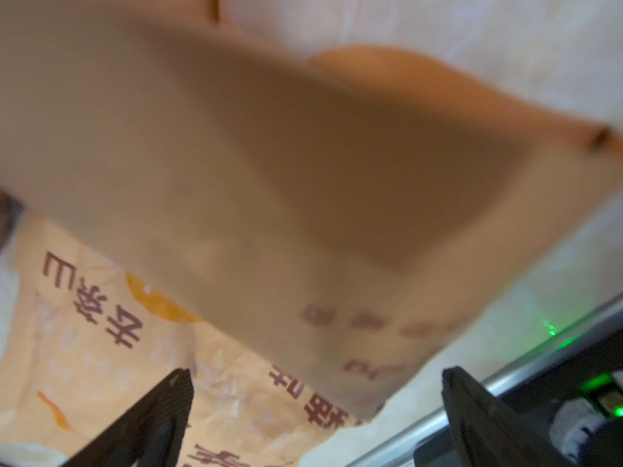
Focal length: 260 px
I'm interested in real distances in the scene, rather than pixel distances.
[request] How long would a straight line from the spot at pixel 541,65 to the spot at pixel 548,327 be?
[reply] 3.7 inches
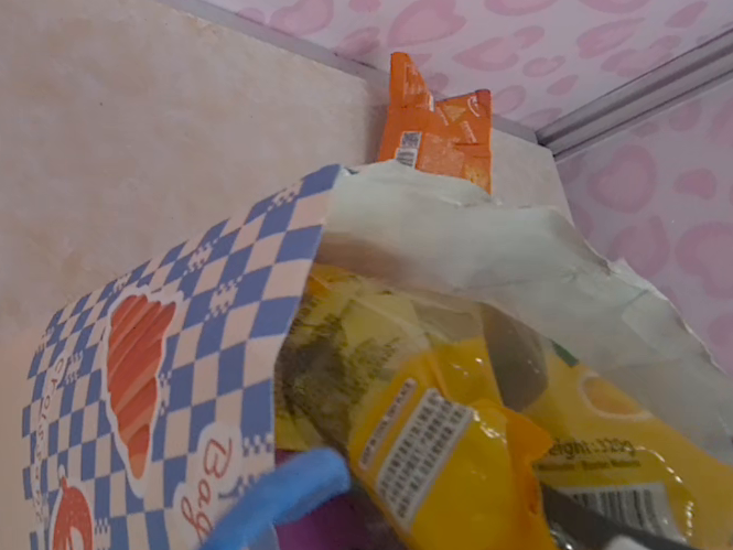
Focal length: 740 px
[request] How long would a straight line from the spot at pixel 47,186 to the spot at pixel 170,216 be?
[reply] 3.9 inches
